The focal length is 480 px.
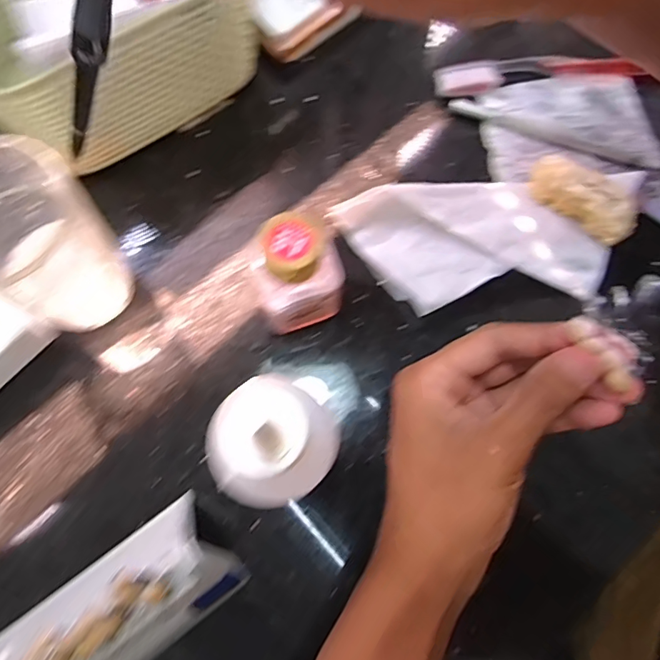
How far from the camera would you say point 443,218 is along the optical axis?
0.287m

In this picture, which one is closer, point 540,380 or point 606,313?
point 540,380

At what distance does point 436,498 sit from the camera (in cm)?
19.6

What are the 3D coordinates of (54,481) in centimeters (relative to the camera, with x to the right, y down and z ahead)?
(-14.5, 8.0, 25.5)

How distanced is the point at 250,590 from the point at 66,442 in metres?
0.125

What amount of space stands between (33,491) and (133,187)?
180 millimetres

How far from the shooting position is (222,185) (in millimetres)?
312

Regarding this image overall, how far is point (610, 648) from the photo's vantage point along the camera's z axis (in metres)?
0.376

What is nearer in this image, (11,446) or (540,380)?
(540,380)

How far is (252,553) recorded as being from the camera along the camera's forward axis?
0.252 m

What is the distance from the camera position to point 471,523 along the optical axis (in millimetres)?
192

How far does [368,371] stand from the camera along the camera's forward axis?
278 mm

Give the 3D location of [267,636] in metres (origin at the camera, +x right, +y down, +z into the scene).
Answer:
(-0.031, 0.153, 0.242)

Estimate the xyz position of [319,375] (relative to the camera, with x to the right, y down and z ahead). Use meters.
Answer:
(-0.006, 0.025, 0.272)

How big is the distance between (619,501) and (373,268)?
0.425 meters

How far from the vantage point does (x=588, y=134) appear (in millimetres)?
320

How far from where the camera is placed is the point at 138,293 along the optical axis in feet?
0.940

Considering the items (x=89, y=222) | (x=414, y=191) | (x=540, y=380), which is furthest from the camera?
(x=414, y=191)

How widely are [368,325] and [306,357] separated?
42mm

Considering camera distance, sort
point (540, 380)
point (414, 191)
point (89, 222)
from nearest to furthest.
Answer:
1. point (540, 380)
2. point (89, 222)
3. point (414, 191)

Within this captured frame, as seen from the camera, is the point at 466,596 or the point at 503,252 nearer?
the point at 466,596

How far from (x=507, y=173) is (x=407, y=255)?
9.0 centimetres

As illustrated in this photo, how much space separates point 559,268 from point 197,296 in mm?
216
